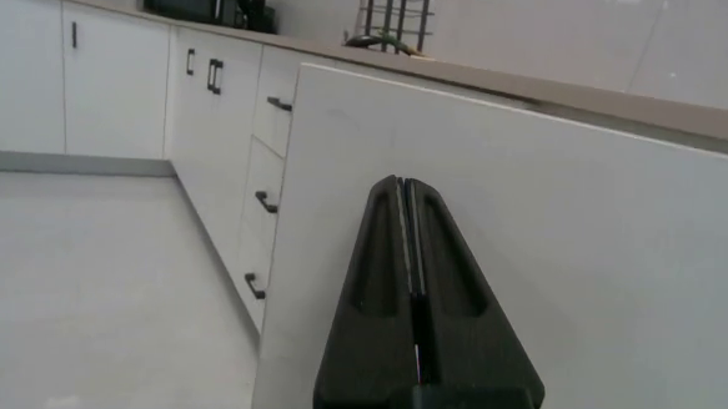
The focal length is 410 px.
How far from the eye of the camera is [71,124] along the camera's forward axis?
1.83 meters

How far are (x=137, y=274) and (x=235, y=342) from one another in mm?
490

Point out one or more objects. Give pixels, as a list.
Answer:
- door panel (575, 228)

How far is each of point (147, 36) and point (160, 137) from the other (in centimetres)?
46.5

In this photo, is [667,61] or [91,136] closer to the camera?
[667,61]

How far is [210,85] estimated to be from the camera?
138.5 centimetres

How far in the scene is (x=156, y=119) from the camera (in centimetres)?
195.8

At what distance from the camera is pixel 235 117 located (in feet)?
3.85

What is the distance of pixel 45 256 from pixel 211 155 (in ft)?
2.16

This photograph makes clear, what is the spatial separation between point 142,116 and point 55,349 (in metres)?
1.24

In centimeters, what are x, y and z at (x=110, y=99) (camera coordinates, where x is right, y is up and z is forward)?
(-115.1, 47.9, 184.4)

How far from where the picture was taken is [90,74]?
1.78m

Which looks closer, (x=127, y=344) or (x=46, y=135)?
(x=127, y=344)

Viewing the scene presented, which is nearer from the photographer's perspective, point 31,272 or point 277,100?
point 277,100

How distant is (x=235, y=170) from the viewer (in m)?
1.20

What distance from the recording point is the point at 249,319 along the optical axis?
126.7cm

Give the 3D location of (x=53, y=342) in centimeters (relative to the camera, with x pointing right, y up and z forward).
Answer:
(-78.2, -34.7, 102.5)

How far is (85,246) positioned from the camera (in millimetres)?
1505
